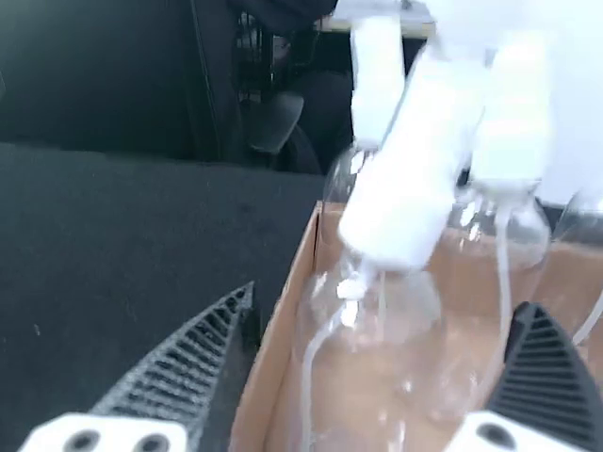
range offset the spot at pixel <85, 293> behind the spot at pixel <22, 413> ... 5.3 centimeters.
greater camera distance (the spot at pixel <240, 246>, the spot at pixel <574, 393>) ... The spot at pixel <240, 246>.
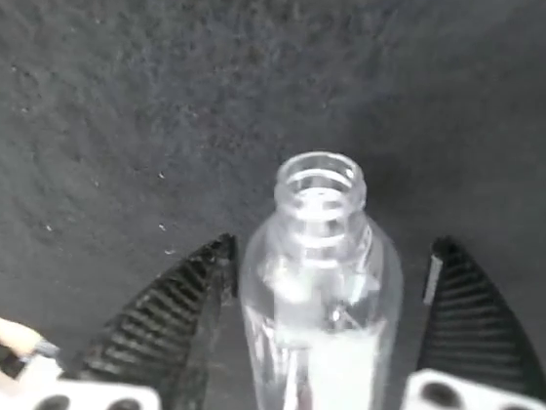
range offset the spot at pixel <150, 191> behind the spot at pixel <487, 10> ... 5.5 centimeters.
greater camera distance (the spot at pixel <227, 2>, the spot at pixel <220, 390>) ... The spot at pixel <220, 390>.
